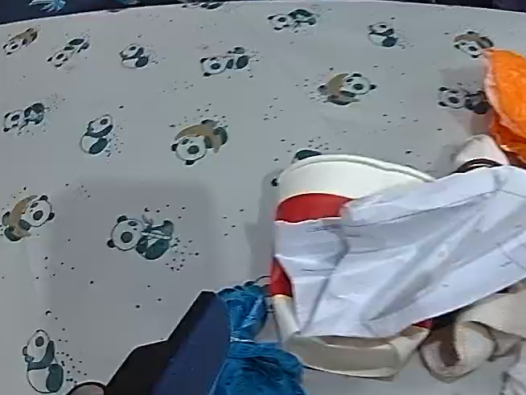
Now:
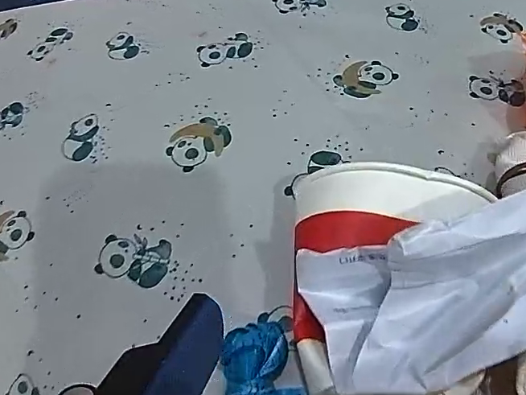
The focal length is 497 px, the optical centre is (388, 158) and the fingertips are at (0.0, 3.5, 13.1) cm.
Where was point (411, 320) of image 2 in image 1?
[362, 277]
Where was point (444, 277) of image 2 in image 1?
[391, 244]
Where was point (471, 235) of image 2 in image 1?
[407, 207]
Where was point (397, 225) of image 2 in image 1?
[354, 201]
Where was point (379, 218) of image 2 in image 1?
[344, 199]
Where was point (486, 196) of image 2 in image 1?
[430, 181]
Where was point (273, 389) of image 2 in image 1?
[253, 341]
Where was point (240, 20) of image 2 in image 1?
[239, 35]
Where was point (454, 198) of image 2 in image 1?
[407, 184]
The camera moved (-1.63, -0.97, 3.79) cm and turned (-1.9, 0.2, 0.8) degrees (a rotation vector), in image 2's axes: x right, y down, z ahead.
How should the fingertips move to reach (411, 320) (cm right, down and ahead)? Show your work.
In image 1: (362, 277)
Lens distortion: small
Without the rotation = (362, 277) rotated by (1.9, -0.2, -0.8) degrees = (362, 260)
Shift in y = 260 − 320 = -60 px
Pixels from centre = 260 − 158 = 102 px
Depth = (focal length × move down − pixels from centre × move ahead) / shift = (497 × (-0.97) − 102 × 3.79) / (-60) = (-482.09 − 386.58) / (-60) = -868.67 / (-60) = 14.5 cm
Right of the camera ≈ 0.7 cm
Down from the camera ≈ 4.9 cm
Offset = (right, down, depth) − fingertips = (0.7, 4.9, 14.5) − (0.0, 3.5, 13.1) = (0.7, 1.4, 1.4) cm
Is that point where the fingertips would close? maybe
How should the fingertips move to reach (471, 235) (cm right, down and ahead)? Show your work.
In image 1: (407, 207)
Lens distortion: small
Without the rotation = (407, 207) rotated by (1.9, -0.2, -0.8) degrees = (406, 190)
Shift in x = 406 − 471 = -65 px
Pixels from centre = 406 − 388 = 18 px
Depth = (focal length × move right − pixels from centre × move ahead) / shift = (497 × (-1.63) − 18 × 3.79) / (-65) = (-810.11 − 68.22) / (-65) = -878.33 / (-65) = 13.5 cm
Right of the camera = (x − centre x) × depth / focal length = (471 − 388) × 13.5 / 497 = 2.3 cm
Down from the camera = (y − centre y) × depth / focal length = (235 − 158) × 13.5 / 497 = 2.1 cm
Offset = (right, down, depth) − fingertips = (2.3, 2.1, 13.5) − (0.0, 3.5, 13.1) = (2.3, -1.4, 0.4) cm
Is that point where the fingertips would close? maybe
